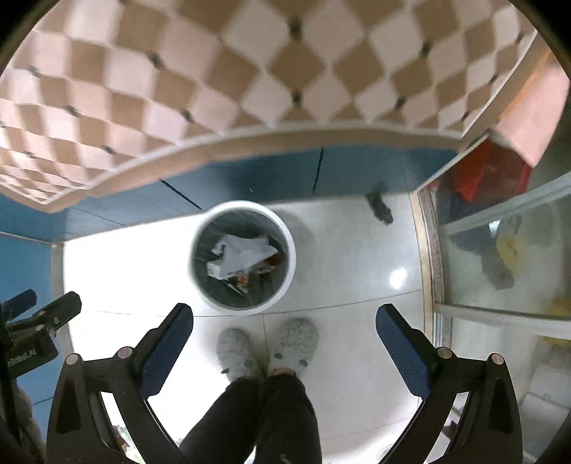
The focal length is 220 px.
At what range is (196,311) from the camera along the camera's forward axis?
70.4cm

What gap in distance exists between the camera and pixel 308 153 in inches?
15.03

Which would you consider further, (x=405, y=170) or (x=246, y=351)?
(x=246, y=351)

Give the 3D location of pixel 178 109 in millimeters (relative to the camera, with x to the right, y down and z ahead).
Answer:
(-108, -137, 179)

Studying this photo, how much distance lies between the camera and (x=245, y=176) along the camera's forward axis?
0.466 m

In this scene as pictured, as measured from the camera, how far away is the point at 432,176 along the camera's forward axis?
538mm

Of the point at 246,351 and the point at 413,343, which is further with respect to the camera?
the point at 246,351

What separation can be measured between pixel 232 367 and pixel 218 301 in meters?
0.289

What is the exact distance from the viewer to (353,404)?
627 mm

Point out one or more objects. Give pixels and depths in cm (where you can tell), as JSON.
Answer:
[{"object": "paper", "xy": [243, 255], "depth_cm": 52.8}, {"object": "glass door", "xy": [500, 268]}]

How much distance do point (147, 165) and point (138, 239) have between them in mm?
641

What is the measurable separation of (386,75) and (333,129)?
0.327 ft

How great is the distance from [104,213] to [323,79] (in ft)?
2.254

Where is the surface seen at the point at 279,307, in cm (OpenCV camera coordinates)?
(-1.4, 21.2, 69.8)

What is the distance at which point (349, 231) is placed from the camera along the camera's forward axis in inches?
28.73

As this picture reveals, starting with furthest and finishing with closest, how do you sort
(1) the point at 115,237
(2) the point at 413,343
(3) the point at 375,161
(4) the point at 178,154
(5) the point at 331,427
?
1. (1) the point at 115,237
2. (5) the point at 331,427
3. (3) the point at 375,161
4. (4) the point at 178,154
5. (2) the point at 413,343

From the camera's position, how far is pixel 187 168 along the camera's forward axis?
0.923 feet

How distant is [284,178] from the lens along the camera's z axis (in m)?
0.512
